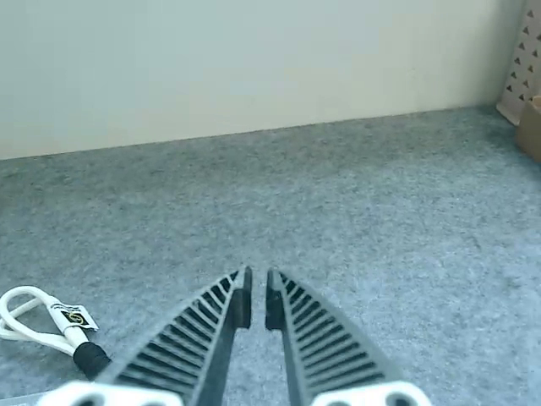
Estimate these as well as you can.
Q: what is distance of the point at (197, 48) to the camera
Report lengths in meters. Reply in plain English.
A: Looking through the camera, the point at (197, 48) is about 0.431 m away.
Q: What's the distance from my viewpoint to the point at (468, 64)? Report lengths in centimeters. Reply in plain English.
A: Seen from the camera, the point at (468, 64) lies at a depth of 47.6 cm.
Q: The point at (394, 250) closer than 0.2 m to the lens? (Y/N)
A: N
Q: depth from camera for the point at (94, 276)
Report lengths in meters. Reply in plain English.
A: Along the camera's viewing axis, the point at (94, 276) is 0.328 m out.
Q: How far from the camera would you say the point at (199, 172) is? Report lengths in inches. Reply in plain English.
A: Looking through the camera, the point at (199, 172) is about 17.3 in away.
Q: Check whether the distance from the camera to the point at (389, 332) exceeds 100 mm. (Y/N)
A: Y
